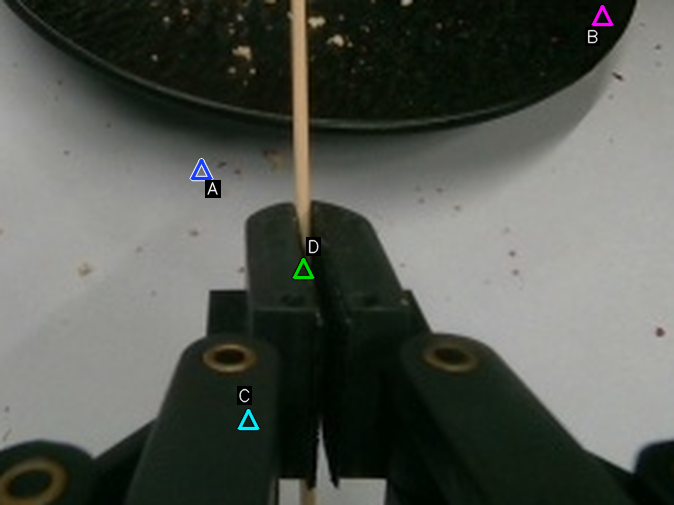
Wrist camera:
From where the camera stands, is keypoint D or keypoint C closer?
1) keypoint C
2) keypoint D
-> 1) keypoint C
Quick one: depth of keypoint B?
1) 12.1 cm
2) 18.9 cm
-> 2) 18.9 cm
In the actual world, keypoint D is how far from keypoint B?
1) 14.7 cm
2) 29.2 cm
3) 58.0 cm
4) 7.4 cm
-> 1) 14.7 cm
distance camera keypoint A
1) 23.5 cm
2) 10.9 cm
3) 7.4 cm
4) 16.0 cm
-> 4) 16.0 cm
